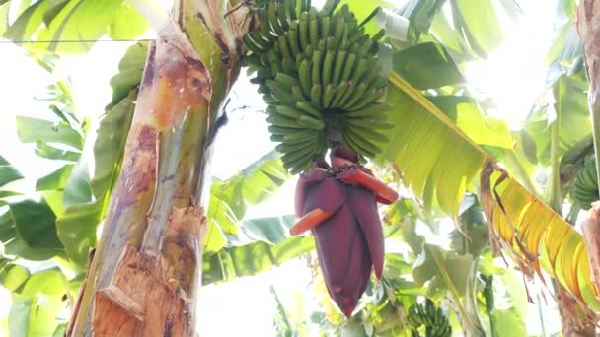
the red banana flower or the drooping leaf at (496,193) in front: red banana flower
distance camera to the green banana at (313,28) (feet): 6.2
